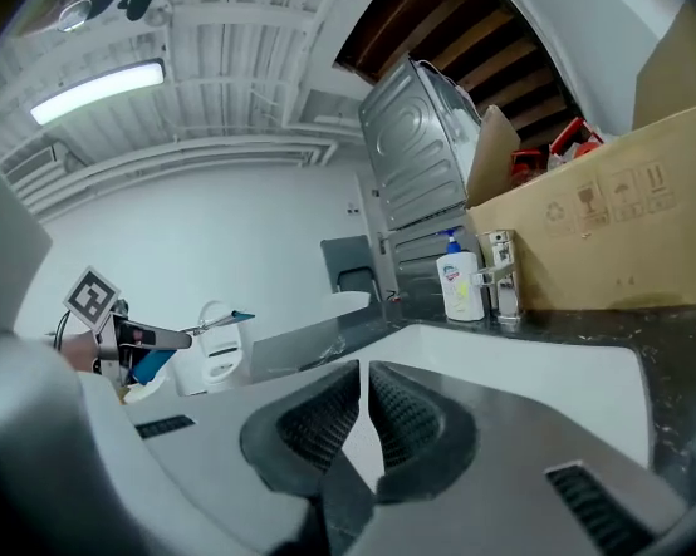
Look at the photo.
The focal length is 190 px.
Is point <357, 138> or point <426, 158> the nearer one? point <426, 158>
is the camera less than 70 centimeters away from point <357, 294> no
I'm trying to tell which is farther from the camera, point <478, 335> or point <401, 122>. point <401, 122>
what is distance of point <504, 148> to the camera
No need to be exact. about 38 centimeters
